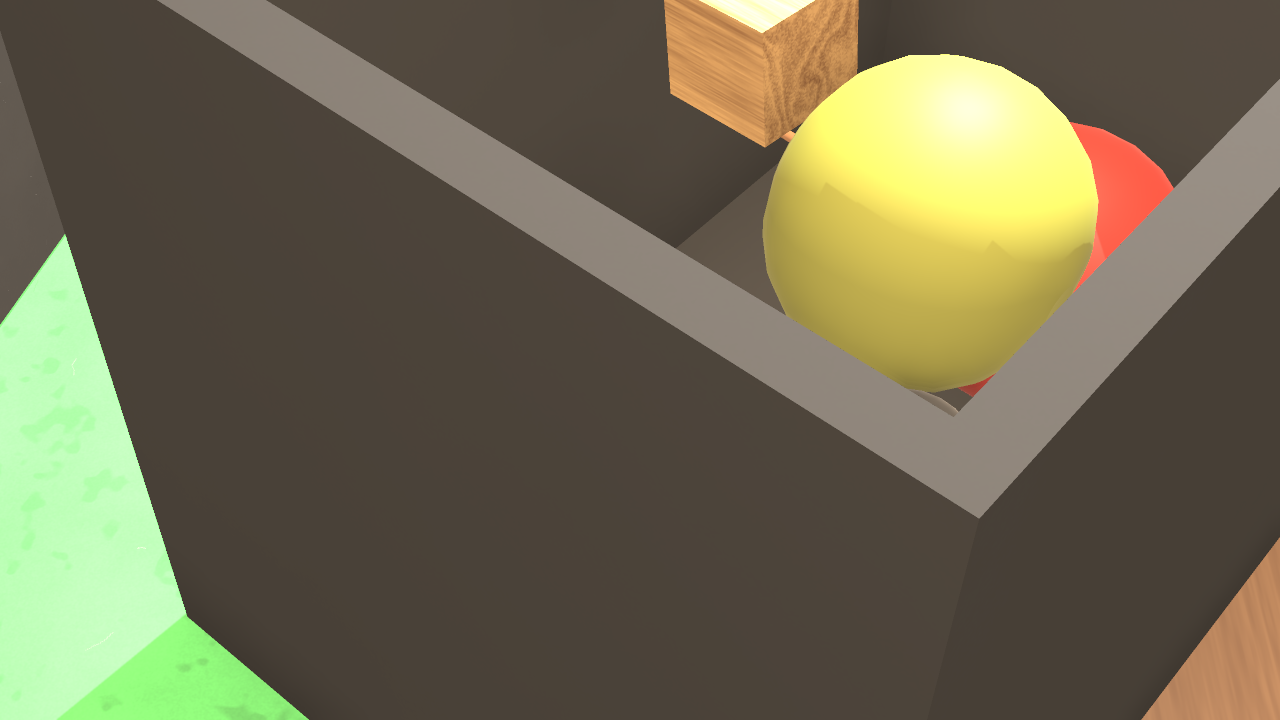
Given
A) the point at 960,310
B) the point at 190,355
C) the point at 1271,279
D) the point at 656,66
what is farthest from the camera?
the point at 656,66

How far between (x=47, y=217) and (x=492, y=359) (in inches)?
28.57

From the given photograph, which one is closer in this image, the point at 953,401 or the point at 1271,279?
the point at 1271,279

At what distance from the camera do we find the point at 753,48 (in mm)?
385

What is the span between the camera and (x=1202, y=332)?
254 mm

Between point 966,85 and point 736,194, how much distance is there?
0.181 metres

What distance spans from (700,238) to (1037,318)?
0.574 feet

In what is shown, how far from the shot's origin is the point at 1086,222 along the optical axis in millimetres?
386

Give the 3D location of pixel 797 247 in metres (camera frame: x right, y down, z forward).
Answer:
(0.034, -0.024, 0.385)

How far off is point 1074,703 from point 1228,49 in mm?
235

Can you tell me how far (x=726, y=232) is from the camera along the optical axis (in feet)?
1.796

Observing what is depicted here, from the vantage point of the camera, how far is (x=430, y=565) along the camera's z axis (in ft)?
1.074

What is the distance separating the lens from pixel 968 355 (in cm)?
38.3

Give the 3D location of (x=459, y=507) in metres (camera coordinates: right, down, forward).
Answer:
(-0.031, 0.025, 0.303)

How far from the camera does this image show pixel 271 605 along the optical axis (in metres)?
0.404

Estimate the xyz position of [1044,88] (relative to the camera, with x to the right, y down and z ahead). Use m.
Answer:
(0.125, -0.084, 0.552)

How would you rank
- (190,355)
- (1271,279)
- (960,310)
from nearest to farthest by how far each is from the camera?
(1271,279), (190,355), (960,310)

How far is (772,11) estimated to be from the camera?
0.385m

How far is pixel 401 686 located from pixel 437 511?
0.263 ft

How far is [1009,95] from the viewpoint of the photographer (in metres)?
0.381

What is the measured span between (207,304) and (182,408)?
49 millimetres

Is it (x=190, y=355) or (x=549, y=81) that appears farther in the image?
(x=549, y=81)
